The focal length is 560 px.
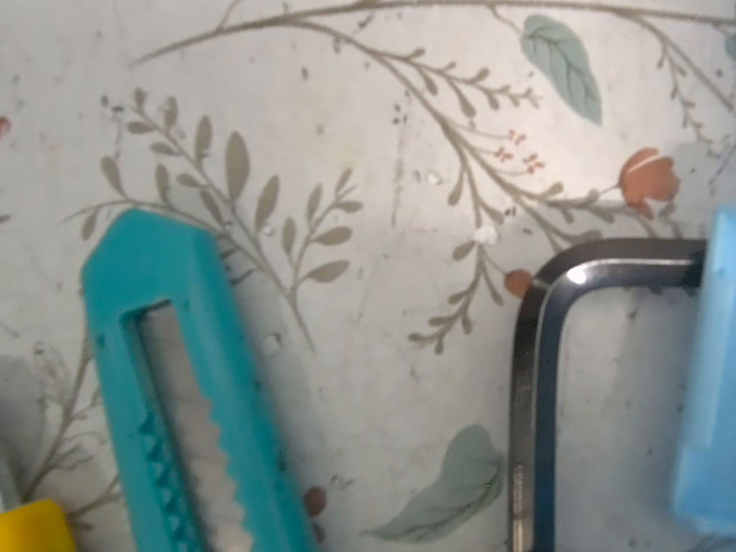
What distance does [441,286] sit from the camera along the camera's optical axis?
10.7cm

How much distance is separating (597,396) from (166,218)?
8.2 cm

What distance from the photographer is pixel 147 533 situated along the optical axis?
4.26 inches

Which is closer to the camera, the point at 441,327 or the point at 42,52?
the point at 441,327

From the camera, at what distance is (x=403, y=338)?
108 millimetres

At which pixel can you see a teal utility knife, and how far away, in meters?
(212, 476), 0.115 meters

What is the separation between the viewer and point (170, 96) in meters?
0.123

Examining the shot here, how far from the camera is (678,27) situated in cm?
9.7

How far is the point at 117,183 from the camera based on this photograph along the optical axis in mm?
125

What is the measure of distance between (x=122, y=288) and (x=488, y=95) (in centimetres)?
7.2

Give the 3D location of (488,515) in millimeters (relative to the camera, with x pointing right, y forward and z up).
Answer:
(23, 102, -42)

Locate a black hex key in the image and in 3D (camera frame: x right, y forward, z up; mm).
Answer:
[528,390], at (28, 95, -19)

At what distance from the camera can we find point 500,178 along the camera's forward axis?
0.345 feet

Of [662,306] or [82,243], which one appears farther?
[82,243]

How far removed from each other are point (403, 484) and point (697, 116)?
8.6 centimetres

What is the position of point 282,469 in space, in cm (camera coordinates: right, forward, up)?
(-1.3, 10.4, -3.1)

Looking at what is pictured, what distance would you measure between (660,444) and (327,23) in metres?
0.099

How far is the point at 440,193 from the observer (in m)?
0.108
